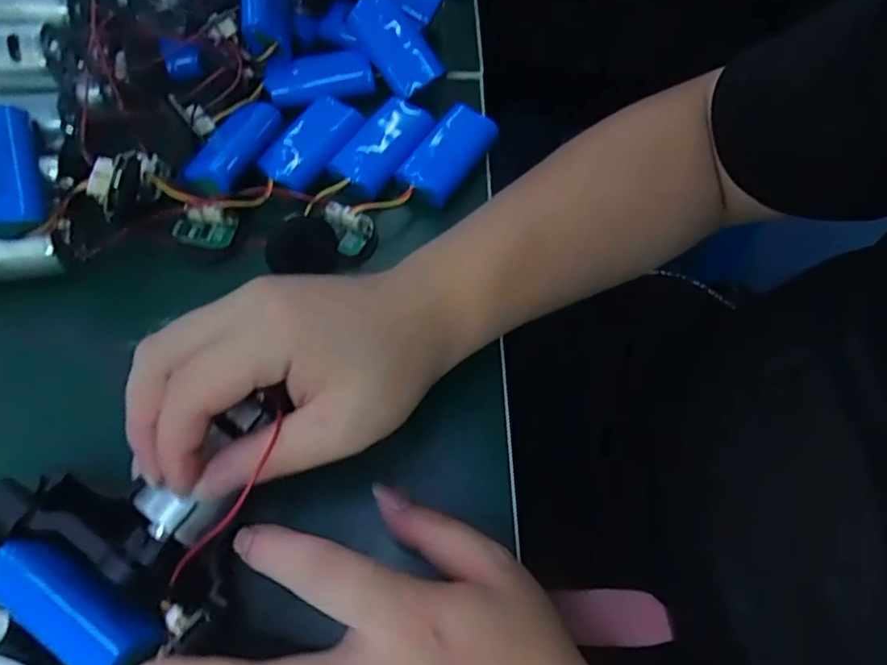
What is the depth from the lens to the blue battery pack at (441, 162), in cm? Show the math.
Edges: (481, 113), (416, 195)
Physical size across the view ≈ 6.4 cm
Size in the image = sqrt((481 - 416)^2 + (195 - 113)^2) = 105 px
Focal length ≈ 610 px
Distance = focal length * physical size / size in the image = 610 * 6.4 / 105 = 37.2 cm
